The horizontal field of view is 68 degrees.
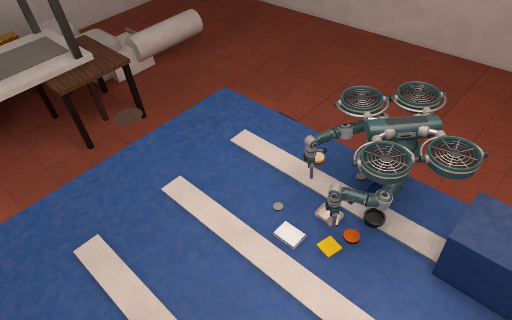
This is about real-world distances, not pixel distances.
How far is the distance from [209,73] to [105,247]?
3460 mm

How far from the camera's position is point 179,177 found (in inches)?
99.93

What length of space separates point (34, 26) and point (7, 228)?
3.087 metres

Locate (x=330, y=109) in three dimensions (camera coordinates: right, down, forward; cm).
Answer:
(85.8, -58.1, 438.9)

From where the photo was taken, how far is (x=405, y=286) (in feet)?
6.163

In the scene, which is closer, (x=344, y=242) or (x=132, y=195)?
(x=344, y=242)

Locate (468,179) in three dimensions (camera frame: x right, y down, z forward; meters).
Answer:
(1.930, 0.177, 3.464)

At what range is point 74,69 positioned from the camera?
13.017ft

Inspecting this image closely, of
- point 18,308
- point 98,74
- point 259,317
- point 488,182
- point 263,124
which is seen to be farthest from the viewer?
point 98,74

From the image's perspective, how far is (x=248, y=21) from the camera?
6308 mm

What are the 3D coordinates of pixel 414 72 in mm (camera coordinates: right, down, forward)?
(1998, -1103, 4806)

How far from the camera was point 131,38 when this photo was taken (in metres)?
5.052

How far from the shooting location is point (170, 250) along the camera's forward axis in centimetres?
214.2

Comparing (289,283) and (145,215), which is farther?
(145,215)

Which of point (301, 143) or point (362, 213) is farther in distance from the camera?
point (301, 143)

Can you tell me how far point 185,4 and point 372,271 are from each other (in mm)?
6464

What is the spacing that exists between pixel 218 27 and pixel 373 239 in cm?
505.2

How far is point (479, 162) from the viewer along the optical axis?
172.9 cm

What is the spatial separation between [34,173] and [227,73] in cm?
260.9

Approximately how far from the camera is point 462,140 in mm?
1850

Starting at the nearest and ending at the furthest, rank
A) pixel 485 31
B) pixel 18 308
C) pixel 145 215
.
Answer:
pixel 18 308 → pixel 145 215 → pixel 485 31

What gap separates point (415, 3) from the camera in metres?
5.001

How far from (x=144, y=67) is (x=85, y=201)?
3362 millimetres
